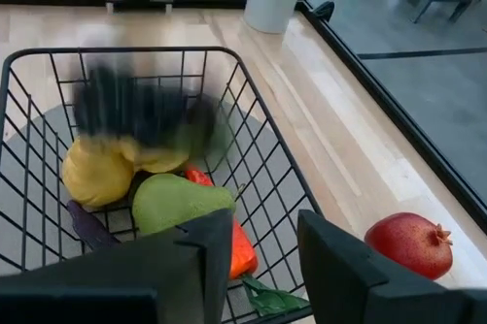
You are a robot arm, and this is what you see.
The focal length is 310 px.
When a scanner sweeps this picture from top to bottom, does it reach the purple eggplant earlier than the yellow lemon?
no

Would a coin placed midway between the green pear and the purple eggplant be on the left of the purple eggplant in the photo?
no

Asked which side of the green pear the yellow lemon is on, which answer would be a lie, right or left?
right

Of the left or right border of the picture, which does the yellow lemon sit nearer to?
left

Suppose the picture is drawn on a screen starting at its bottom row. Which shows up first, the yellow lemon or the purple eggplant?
the purple eggplant

